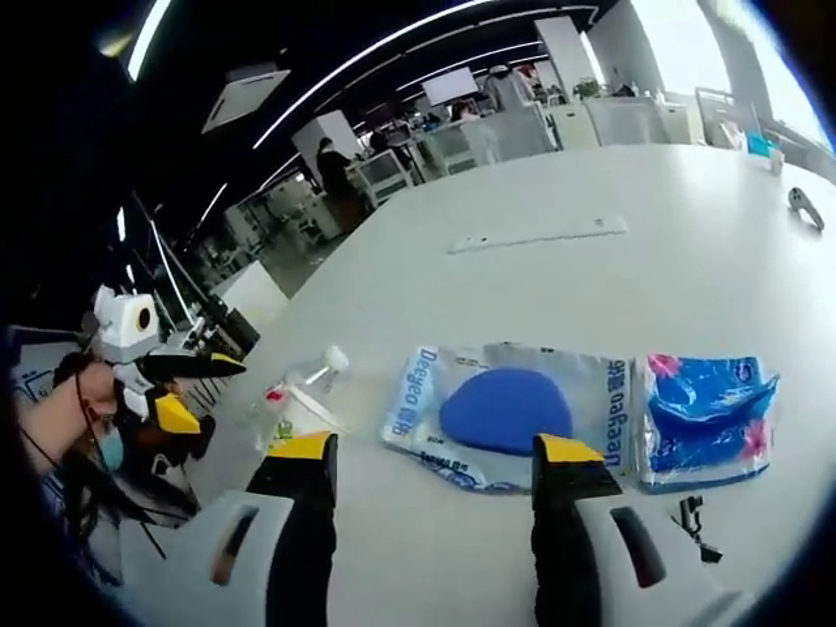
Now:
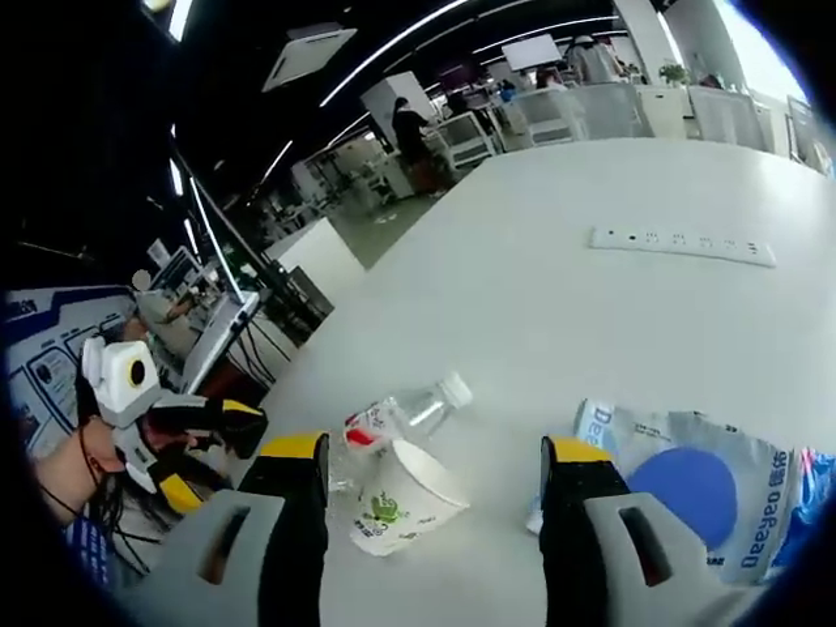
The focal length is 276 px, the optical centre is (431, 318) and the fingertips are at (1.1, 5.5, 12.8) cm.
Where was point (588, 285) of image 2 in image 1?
[442, 279]
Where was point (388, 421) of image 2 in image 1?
[291, 380]
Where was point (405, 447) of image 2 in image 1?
[302, 394]
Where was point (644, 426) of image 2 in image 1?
[463, 358]
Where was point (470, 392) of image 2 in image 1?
[347, 358]
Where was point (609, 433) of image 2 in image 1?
[436, 367]
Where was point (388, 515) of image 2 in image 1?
[287, 433]
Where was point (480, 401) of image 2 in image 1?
[358, 366]
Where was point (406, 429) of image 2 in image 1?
[304, 387]
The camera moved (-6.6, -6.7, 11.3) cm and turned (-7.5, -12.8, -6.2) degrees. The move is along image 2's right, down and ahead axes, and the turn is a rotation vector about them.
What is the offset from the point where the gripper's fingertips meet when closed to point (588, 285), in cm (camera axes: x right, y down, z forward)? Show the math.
Match in image 1: (442, 279)
Lens distortion: too large to triangulate
Estimated depth ~ 28.1 cm
Right of the camera ~ 18.2 cm
Down from the camera ~ -3.8 cm
Offset = (right, down, depth) - fingertips = (18.2, -3.8, 28.1) - (1.1, 5.5, 12.8) = (17.1, -9.3, 15.3) cm
Between the fingers? no
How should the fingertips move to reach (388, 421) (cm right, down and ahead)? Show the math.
Match in image 1: (291, 380)
Lens distortion: large, but it mostly cancels out here
Without the rotation = (291, 380) rotated by (7.5, 12.8, 6.2) degrees = (360, 329)
Parallax in y = 329 - 421 = -92 px
Pixels from centre = 329 - 318 = 11 px
Depth = (focal length * move down - pixels from centre * move ahead) / parallax = (276 * (-6.7) - 11 * 11.3) / (-92) = (-1849.2 - 124.3) / (-92) = -1973.5 / (-92) = 21.5 cm
Right of the camera ~ -3.5 cm
Down from the camera ~ 8.5 cm
Offset = (right, down, depth) - fingertips = (-3.5, 8.5, 21.5) - (1.1, 5.5, 12.8) = (-4.6, 3.0, 8.7) cm
Between the fingers? no
